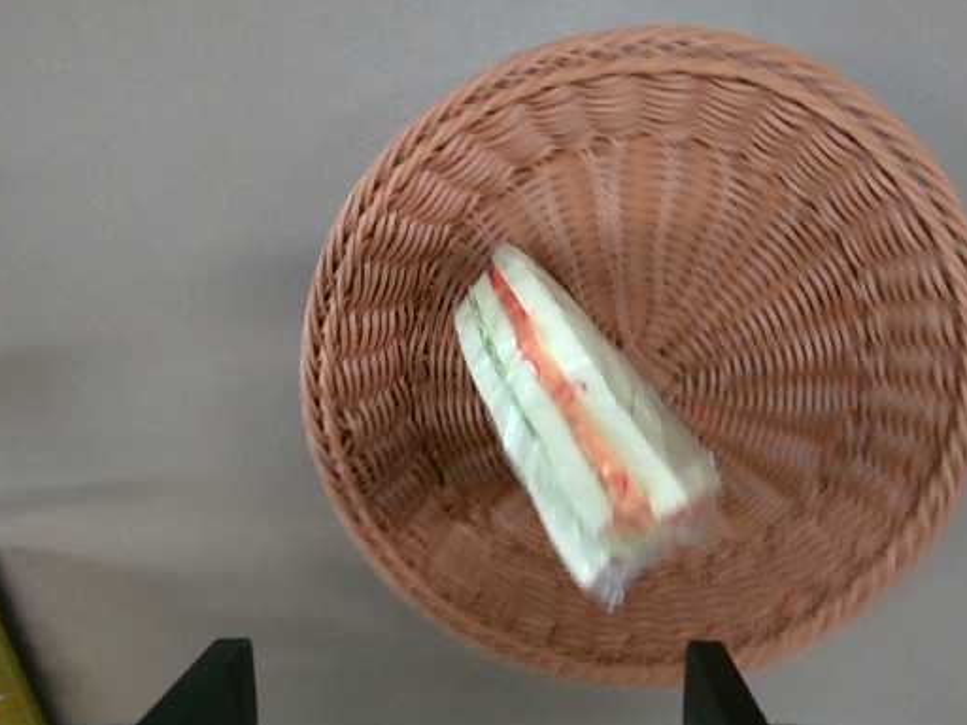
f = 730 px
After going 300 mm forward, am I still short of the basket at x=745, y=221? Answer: no
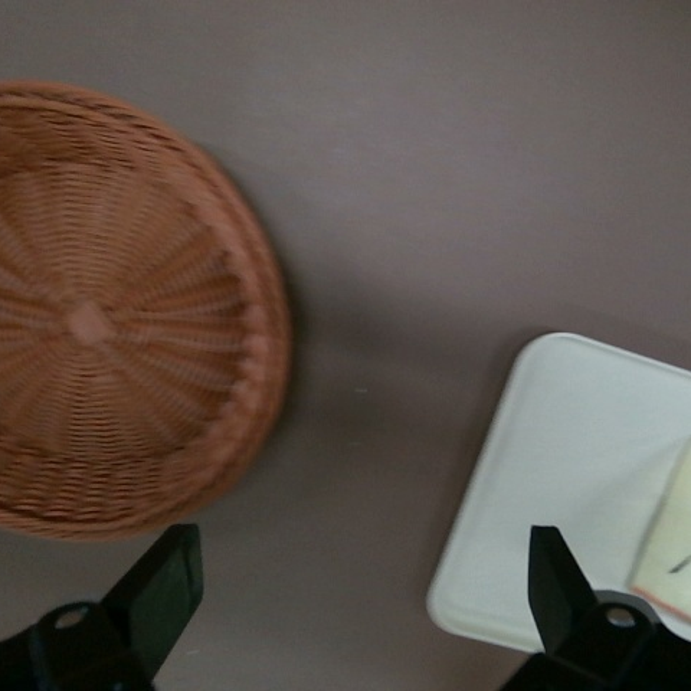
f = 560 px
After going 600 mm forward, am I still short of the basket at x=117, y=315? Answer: no
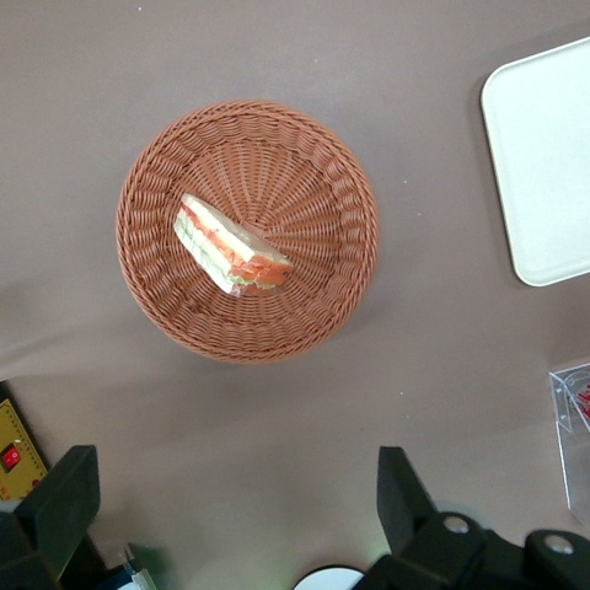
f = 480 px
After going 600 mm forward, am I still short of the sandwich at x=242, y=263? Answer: no
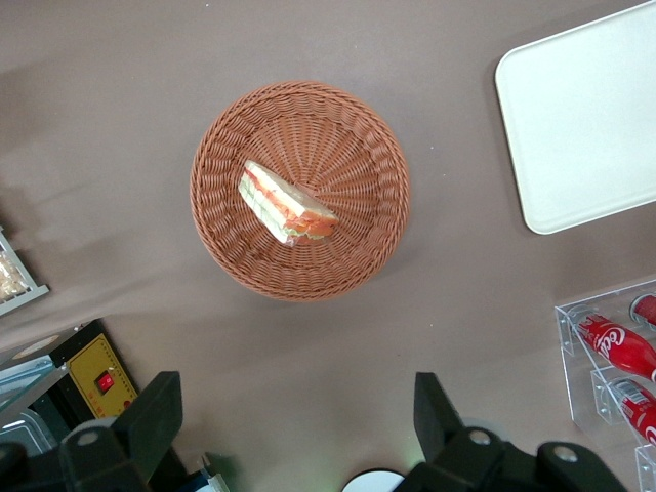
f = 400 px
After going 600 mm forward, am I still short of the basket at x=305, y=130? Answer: no
